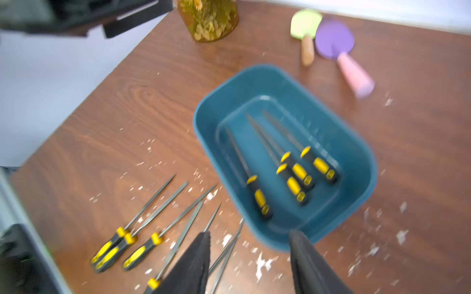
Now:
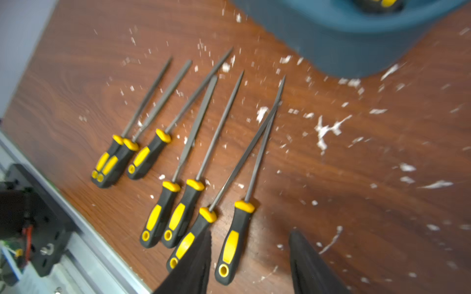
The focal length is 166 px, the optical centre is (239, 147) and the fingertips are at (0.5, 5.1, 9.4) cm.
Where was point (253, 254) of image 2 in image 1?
out of view
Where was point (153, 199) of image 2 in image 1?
[138, 289]
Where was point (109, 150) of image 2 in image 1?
[112, 239]
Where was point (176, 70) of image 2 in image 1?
[176, 186]
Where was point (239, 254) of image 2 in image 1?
out of view
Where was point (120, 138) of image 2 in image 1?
[123, 230]
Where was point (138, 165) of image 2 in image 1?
[133, 261]
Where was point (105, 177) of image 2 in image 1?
[103, 264]
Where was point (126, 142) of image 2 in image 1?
[127, 236]
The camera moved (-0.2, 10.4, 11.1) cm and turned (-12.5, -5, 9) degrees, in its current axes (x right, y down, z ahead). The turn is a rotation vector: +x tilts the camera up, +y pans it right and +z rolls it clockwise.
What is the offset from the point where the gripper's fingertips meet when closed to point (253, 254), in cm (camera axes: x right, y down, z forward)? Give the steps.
Match in image 1: out of view, so can't triangulate
Depth ≈ 14.2 cm
Right of the camera ≈ 1.2 cm
Down from the camera ≈ 8.6 cm
From the fingertips = (right, down, depth) - fingertips = (1.2, 8.6, 14.2) - (0.5, 5.1, 9.4) = (0.7, 3.5, 4.8) cm
Between the fingers? no
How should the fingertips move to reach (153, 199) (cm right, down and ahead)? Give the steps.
Match in image 1: (138, 289)
Lens distortion: small, but non-square pixels can throw off triangulation
Depth ≈ 18.6 cm
Right of the camera ≈ -9.6 cm
Down from the camera ≈ 5.5 cm
From the fingertips = (right, down, depth) - fingertips = (-9.6, 5.5, 18.6) - (0.5, 5.1, 9.4) = (-10.1, 0.4, 9.2) cm
Between the fingers? no
